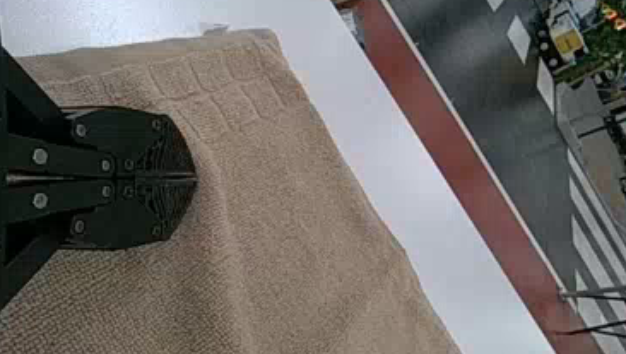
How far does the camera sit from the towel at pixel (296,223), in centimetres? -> around 24.6 cm
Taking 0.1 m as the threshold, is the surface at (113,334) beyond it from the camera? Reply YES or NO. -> YES
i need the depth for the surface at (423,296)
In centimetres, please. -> around 31.3 cm
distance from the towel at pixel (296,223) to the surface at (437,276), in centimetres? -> around 17.0 cm
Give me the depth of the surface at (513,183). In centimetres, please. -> around 320.1 cm
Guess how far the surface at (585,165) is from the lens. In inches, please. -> around 224.3 in
